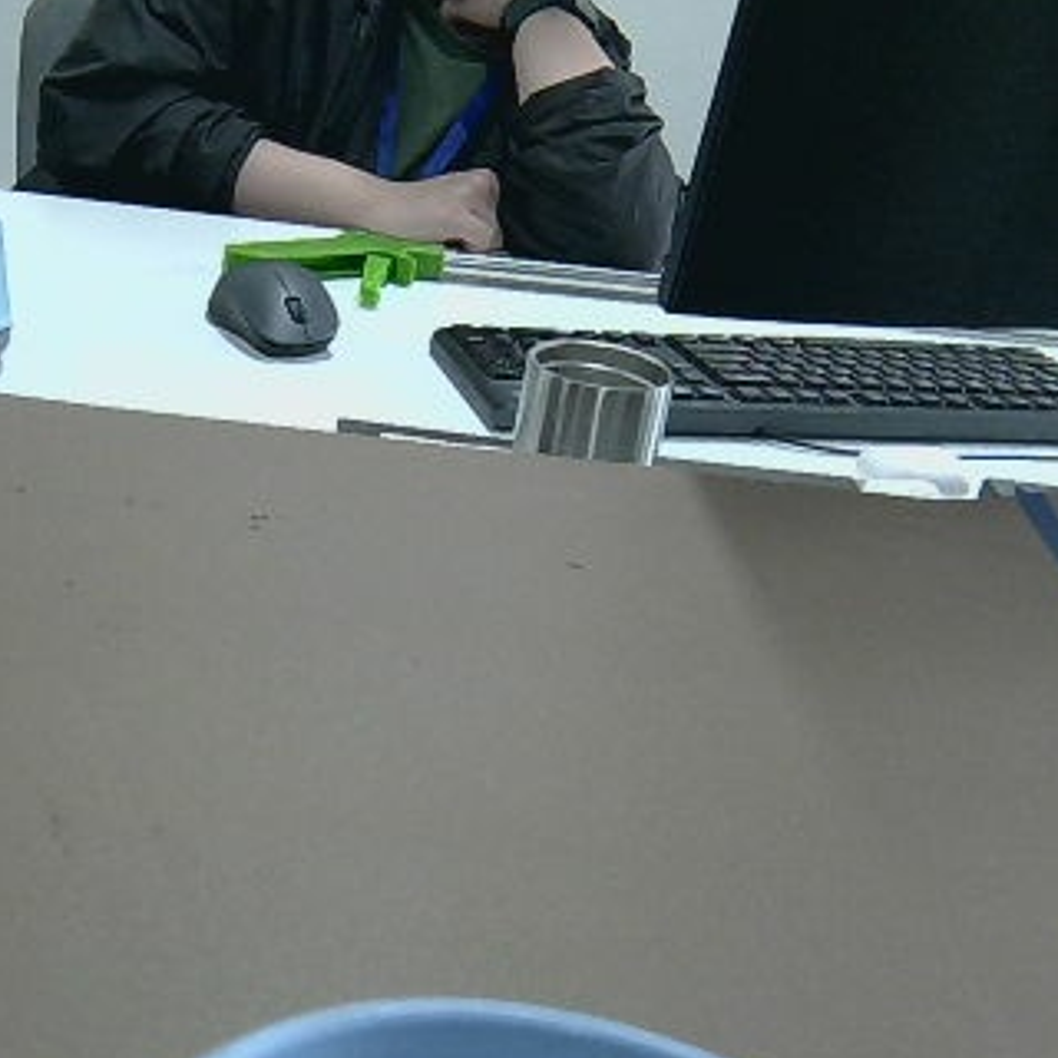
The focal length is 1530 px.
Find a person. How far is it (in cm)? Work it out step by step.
Location: (355, 57)
Endpoints: (54, 64), (629, 64)
Span in the image = 629 - 54 = 575 px
Physical span: about 46.4 cm
Depth = focal length * physical span / span in the image = 1530 * 46.4 / 575 = 123.5 cm
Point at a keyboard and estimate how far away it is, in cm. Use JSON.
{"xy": [781, 378], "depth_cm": 93.5}
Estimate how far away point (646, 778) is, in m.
0.38
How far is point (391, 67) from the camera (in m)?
1.27
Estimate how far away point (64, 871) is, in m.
0.33
